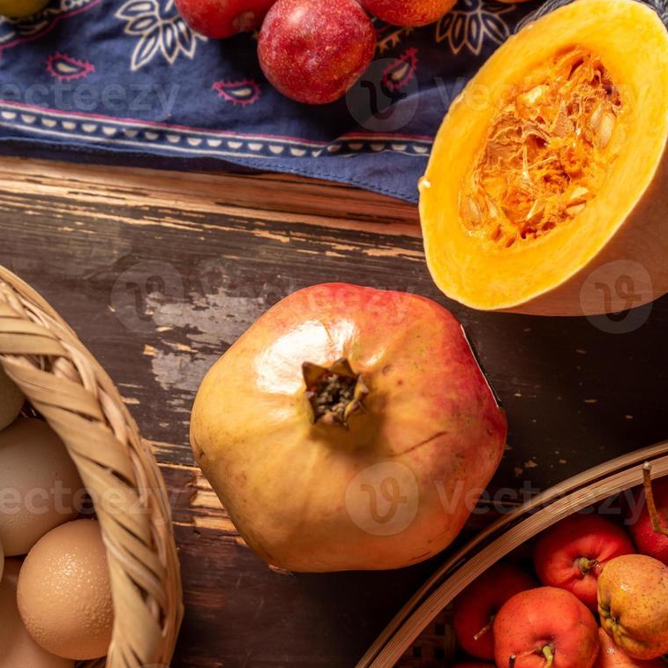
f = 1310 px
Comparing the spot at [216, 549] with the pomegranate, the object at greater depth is the spot at [216, 549].
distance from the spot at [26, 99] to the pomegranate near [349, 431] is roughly 0.188 m
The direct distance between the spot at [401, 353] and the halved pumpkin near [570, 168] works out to 0.083 m.
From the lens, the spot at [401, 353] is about 0.398 m away.
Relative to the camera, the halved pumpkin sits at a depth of 0.421 m.
